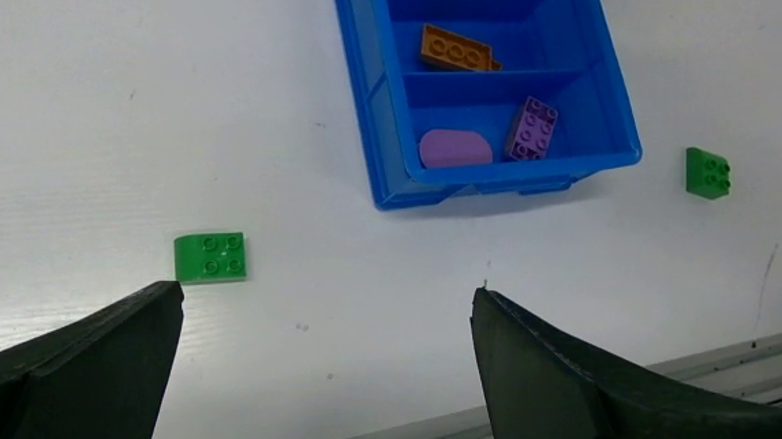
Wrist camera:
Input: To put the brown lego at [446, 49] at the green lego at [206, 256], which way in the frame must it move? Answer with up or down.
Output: down
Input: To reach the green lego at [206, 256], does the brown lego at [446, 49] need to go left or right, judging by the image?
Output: left
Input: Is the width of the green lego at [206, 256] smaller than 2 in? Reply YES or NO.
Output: YES
